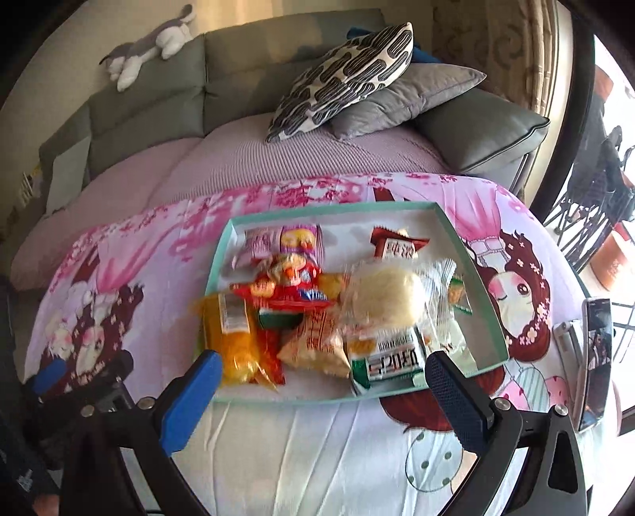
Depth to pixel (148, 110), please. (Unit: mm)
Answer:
672 mm.
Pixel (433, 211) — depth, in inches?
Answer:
12.1 in.
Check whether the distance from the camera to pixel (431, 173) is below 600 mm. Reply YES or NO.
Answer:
YES.
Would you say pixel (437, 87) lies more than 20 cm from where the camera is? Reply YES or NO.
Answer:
YES.
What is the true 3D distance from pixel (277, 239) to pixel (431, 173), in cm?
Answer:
37.0 cm.
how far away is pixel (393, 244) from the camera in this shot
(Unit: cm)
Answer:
23.0 cm.
